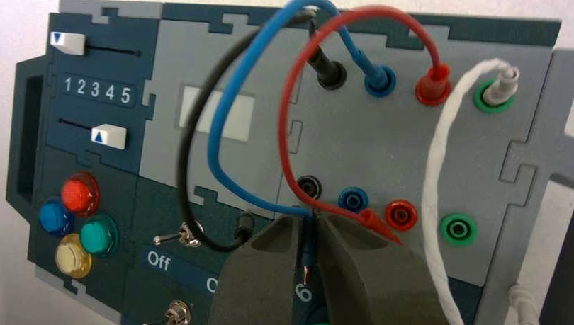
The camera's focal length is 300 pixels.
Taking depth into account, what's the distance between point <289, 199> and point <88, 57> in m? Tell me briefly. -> That's roughly 0.175 meters.
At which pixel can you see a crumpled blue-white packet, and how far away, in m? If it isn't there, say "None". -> None
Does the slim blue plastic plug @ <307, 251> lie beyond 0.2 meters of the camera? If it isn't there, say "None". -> No
